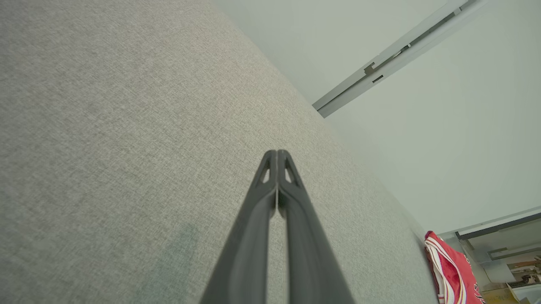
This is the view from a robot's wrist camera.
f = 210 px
Q: Tell me the distance from the viewpoint to the point at (461, 199). Use centimetres. Reply in plain English.
A: The camera depth at the point at (461, 199) is 90.2 centimeters.
Q: Judging from the image, how far is the point at (222, 135) from the point at (416, 129) in centimetres? Reply in plain English.
A: From the point at (222, 135) to the point at (416, 129) it is 79.3 centimeters.
Q: The point at (222, 135) closer than the point at (416, 129)?
A: Yes
Q: Looking at this photo, what's the depth of the point at (362, 293) in centimetres? Reply in plain English.
A: The range from the camera to the point at (362, 293) is 23.7 centimeters.
Q: Estimate the distance between the camera and the point at (271, 130). Use centimetres. Reply in plain English.
A: The camera is separated from the point at (271, 130) by 26.9 centimeters.
